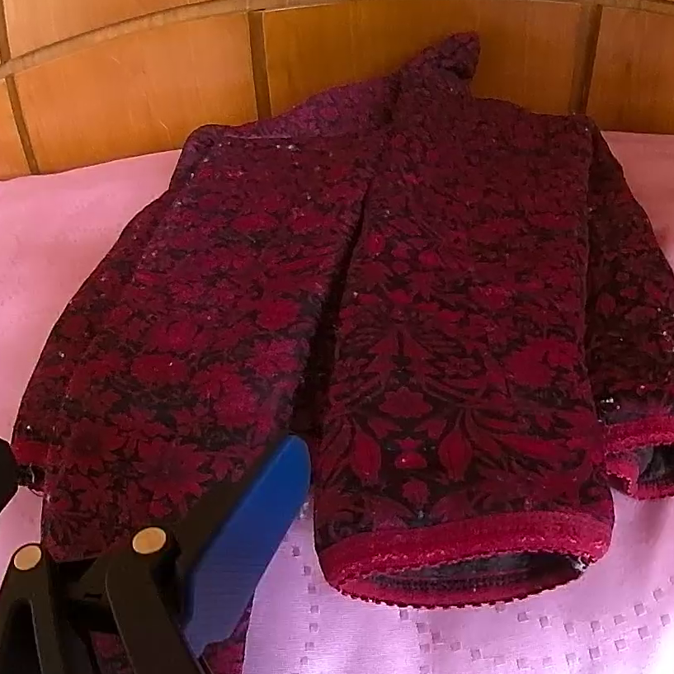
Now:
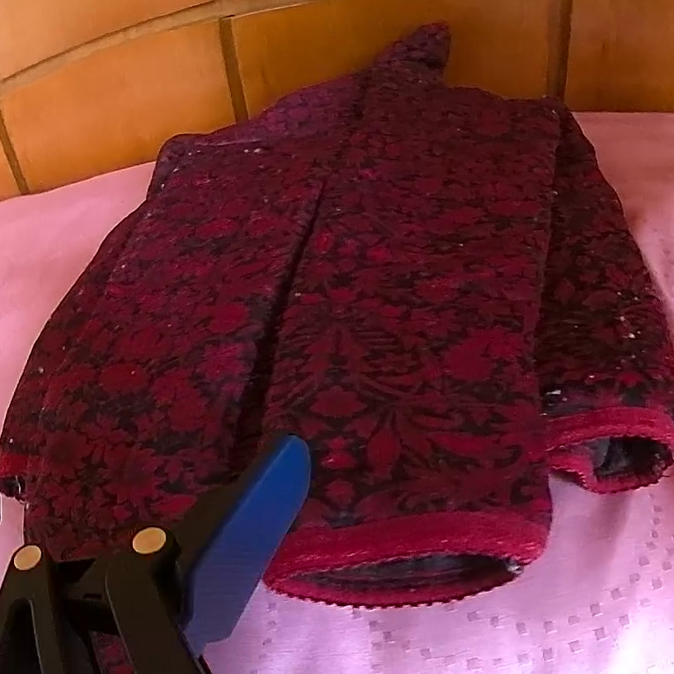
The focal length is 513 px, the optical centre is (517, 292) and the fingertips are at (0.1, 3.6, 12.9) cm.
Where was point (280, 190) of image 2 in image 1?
[322, 189]
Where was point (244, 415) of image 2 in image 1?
[296, 413]
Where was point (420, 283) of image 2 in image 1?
[474, 289]
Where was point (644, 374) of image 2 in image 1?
out of view
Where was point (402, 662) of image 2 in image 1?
[451, 662]
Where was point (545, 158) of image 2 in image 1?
[580, 174]
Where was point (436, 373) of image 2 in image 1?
[499, 378]
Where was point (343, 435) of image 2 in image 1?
[413, 435]
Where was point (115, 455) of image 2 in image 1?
[152, 449]
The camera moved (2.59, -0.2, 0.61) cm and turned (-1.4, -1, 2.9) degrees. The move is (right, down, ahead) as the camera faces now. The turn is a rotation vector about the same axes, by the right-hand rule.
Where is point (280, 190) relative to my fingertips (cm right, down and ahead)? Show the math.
Same point in image 1: (322, 189)
Lens distortion: too large to triangulate
Depth by eye ≈ 25.7 cm
Right of the camera ≈ -13.1 cm
Down from the camera ≈ -5.6 cm
From the fingertips = (right, down, depth) - fingertips = (-13.1, -5.6, 25.7) - (0.1, 3.6, 12.9) = (-13.2, -9.2, 12.8) cm
Between the fingers? no
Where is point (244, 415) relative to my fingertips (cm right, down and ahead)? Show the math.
Same point in image 1: (296, 413)
Lens distortion: too large to triangulate
Depth by eye ≈ 16.2 cm
Right of the camera ≈ -9.8 cm
Down from the camera ≈ 4.4 cm
From the fingertips = (right, down, depth) - fingertips = (-9.8, 4.4, 16.2) - (0.1, 3.6, 12.9) = (-9.9, 0.8, 3.3) cm
Between the fingers? no
